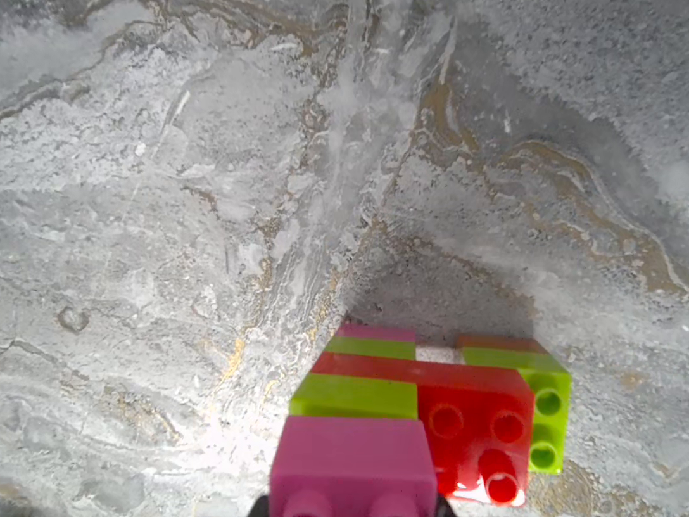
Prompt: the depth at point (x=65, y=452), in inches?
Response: 7.7 in.

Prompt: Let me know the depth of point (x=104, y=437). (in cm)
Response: 19.4 cm.

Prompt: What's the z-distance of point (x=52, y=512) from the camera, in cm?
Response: 20.0 cm.

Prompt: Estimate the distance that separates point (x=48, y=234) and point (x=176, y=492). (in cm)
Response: 12.1 cm.

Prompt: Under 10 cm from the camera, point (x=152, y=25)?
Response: Nope.

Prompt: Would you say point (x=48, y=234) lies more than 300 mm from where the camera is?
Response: Nope.

